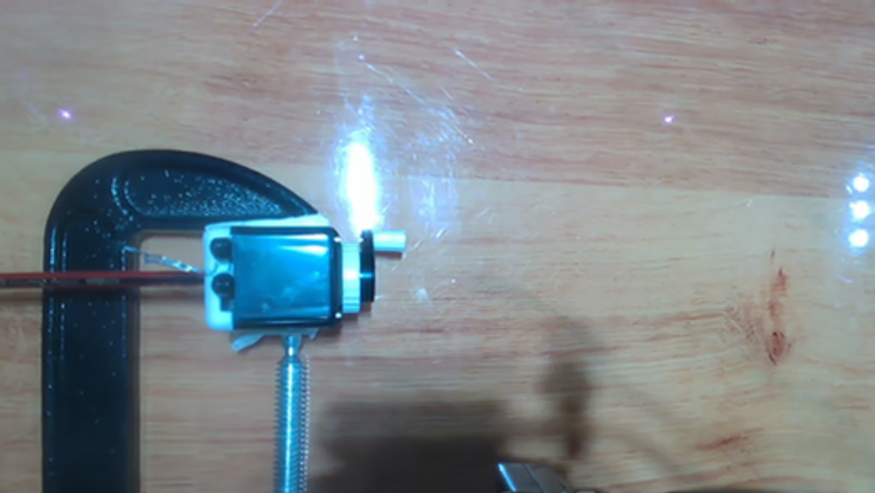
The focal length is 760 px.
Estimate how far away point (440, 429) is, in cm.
41.4
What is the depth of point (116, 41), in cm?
40.1
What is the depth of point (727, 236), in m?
0.42
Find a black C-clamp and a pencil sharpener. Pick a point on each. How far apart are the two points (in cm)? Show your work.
Black C-clamp: at (140, 194), depth: about 39.2 cm
Pencil sharpener: at (290, 276), depth: about 33.0 cm
Difference in the image plane: about 9.6 cm
Depth difference = 39.2 - 33.0 = 6.2 cm
Straight-line distance = sqrt(difference in the image plane^2 + depth difference^2) = sqrt(9.6^2 + 6.2^2) = 11.4 cm
